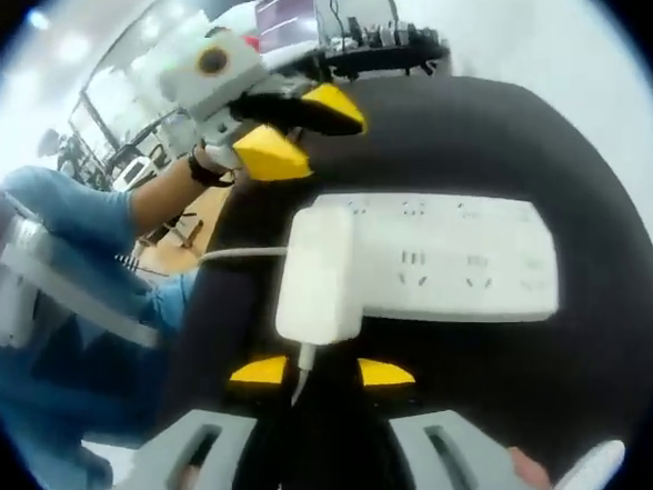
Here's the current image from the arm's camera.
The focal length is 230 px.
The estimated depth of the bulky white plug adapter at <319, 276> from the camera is eleven centimetres.
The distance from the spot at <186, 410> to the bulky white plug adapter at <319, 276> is eighteen centimetres.
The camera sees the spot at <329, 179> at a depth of twenty-seven centimetres.
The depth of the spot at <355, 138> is thirty-one centimetres.
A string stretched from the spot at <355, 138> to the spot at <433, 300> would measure twenty-six centimetres.
